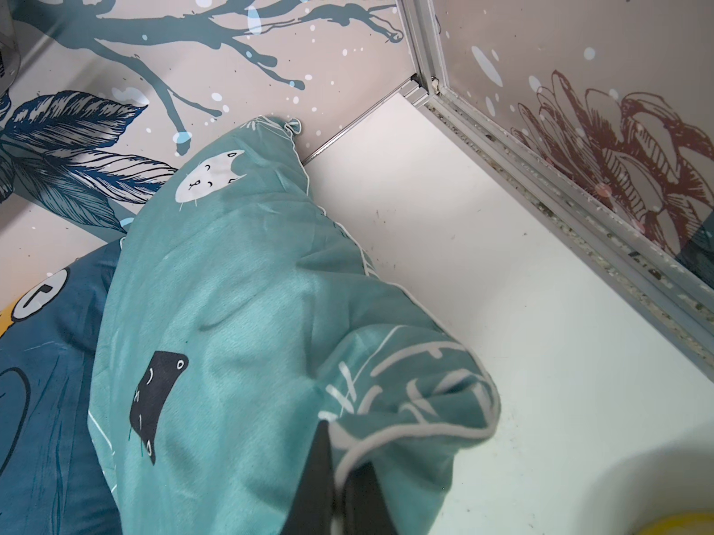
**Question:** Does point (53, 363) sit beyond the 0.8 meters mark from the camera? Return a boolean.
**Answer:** false

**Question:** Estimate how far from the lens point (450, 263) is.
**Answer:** 0.359 meters

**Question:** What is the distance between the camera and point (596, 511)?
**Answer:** 0.234 meters

